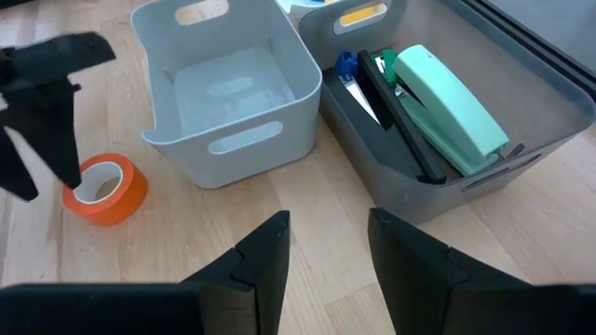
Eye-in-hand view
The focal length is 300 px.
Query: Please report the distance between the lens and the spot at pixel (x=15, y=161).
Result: The spot at pixel (x=15, y=161) sits 24.0 cm from the camera.
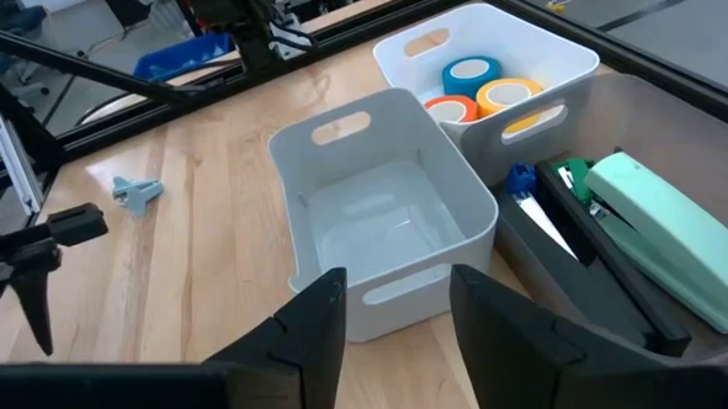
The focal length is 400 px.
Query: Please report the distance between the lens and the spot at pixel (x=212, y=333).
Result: The spot at pixel (x=212, y=333) sits 33.0 cm from the camera.
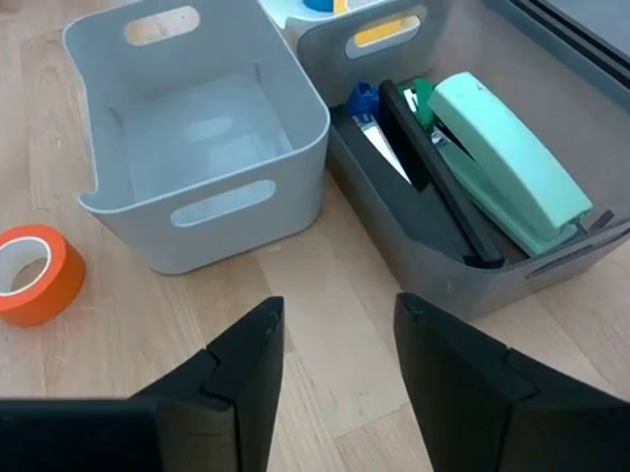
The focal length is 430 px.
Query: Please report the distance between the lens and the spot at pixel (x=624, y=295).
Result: The spot at pixel (x=624, y=295) sits 25.0 cm from the camera.
